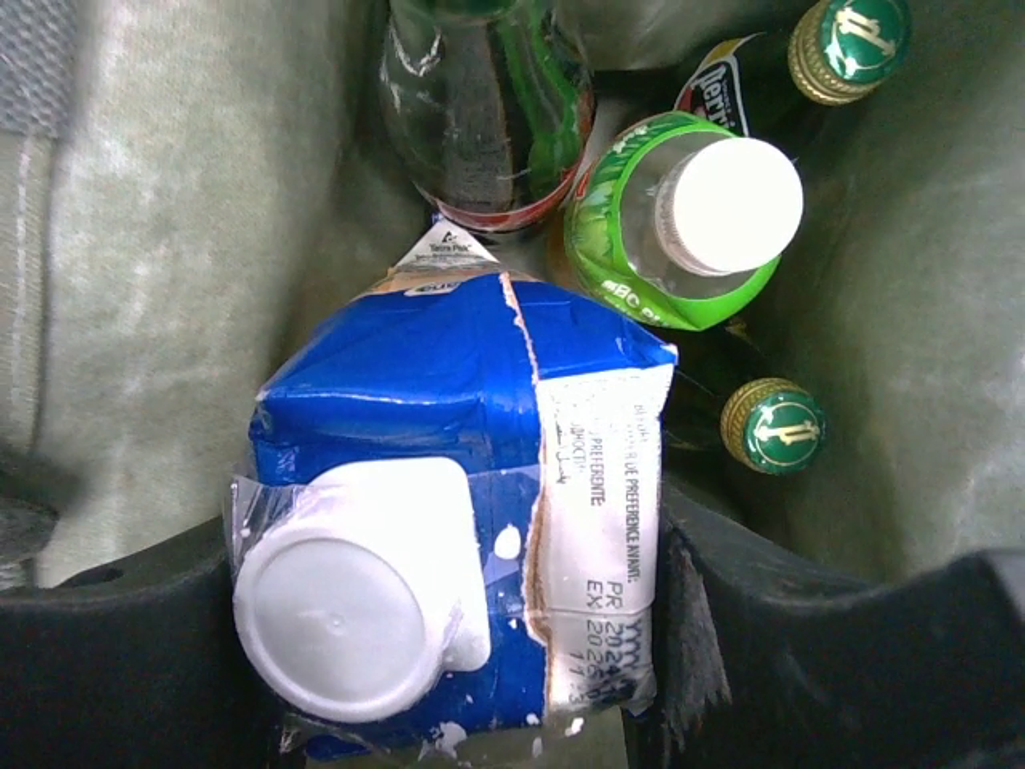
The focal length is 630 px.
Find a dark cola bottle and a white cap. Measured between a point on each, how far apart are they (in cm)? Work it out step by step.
Dark cola bottle: at (486, 84), depth ~ 12.3 cm
White cap: at (731, 201), depth ~ 13.9 cm
Gap in the image plane ~ 5.7 cm
Depth gap = 13.9 - 12.3 = 1.6 cm
Total distance = sqrt(gap in the image plane**2 + depth gap**2) = sqrt(5.7**2 + 1.6**2) = 5.9 cm
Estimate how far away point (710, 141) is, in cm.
16.3
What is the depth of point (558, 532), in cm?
8.8
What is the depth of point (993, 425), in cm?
13.1
